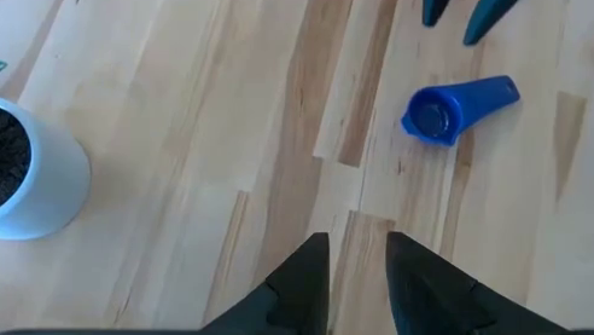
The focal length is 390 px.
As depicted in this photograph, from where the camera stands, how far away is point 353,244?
0.34m

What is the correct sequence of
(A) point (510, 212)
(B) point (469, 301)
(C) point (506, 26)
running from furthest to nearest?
1. (C) point (506, 26)
2. (A) point (510, 212)
3. (B) point (469, 301)

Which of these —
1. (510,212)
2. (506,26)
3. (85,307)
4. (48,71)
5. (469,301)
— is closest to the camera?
(469,301)

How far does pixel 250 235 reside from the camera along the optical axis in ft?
1.12

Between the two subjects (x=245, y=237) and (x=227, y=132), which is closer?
(x=245, y=237)

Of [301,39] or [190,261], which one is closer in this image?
[190,261]

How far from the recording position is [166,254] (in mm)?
338

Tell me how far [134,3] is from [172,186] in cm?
18.7

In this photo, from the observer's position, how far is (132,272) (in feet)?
1.10

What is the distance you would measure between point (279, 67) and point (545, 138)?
0.889ft

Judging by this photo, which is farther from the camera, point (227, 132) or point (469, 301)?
point (227, 132)

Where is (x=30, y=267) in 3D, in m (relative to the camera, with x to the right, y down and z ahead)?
(-0.219, 0.083, 0.334)

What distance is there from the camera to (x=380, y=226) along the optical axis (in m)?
0.35

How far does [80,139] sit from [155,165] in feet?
0.23

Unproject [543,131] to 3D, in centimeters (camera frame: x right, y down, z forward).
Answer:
(24.6, -3.6, 37.2)

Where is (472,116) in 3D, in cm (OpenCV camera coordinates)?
(16.2, -4.7, 35.1)

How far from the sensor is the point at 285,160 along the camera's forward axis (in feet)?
1.18

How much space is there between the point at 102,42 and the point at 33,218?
176 mm

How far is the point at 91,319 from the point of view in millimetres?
325

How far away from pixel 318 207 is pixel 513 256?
0.19 m

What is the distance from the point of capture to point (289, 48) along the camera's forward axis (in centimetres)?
38.7

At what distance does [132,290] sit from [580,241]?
1.333 feet

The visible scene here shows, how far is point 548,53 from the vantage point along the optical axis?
39.3 cm
